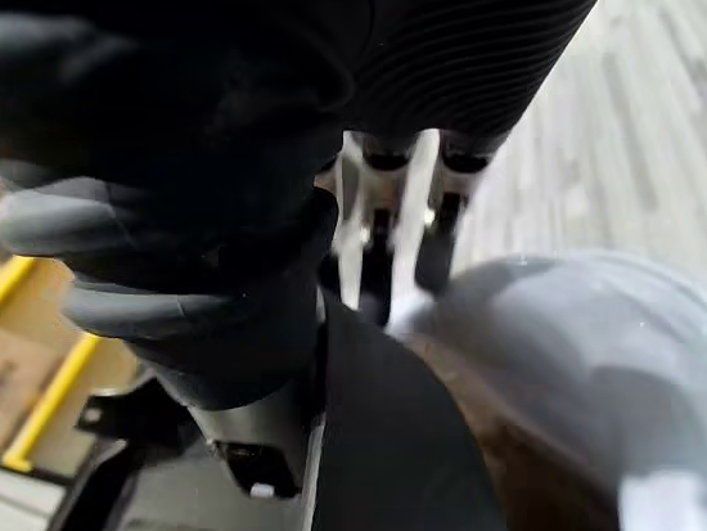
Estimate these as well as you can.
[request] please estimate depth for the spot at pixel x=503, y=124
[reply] Somewhere near 0.098 m.
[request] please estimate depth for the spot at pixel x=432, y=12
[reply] Somewhere near 0.065 m.
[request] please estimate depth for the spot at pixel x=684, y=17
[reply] Somewhere near 0.835 m.
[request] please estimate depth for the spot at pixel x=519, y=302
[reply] Somewhere near 0.158 m.
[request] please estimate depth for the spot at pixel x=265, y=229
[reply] Somewhere near 0.062 m.
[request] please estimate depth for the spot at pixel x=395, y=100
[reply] Somewhere near 0.077 m.
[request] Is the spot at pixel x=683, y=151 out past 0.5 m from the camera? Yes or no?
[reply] yes
